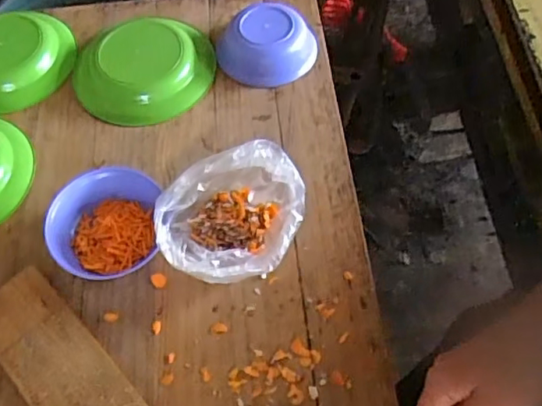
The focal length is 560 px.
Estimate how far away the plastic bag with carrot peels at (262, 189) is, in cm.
65.8
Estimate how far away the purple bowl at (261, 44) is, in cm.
82.3
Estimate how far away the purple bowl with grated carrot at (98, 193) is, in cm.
68.7
